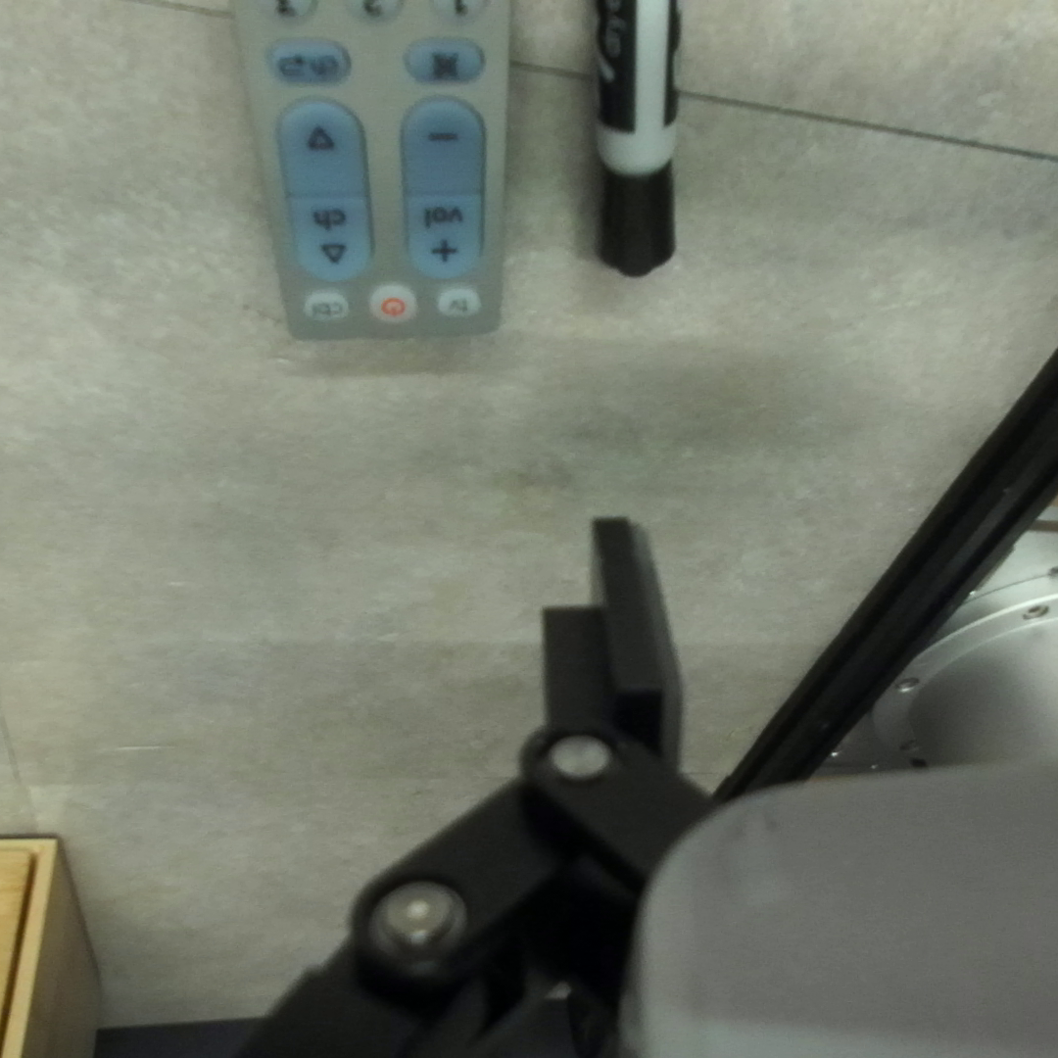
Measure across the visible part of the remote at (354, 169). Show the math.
Real size ~ 4.6 cm
Edge pixels: (262, 169), (504, 169)
Size in the image = 504 - 262 = 242 px
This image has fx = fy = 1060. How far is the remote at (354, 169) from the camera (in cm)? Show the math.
Depth = focal length * real size / size in the image = 1060 * 4.6 / 242 = 20.1 cm
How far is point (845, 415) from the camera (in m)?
0.30
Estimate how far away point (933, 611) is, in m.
0.38
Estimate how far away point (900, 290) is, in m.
0.27
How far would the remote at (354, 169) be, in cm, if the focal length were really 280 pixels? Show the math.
Depth = focal length * real size / size in the image = 280 * 4.6 / 242 = 5.3 cm
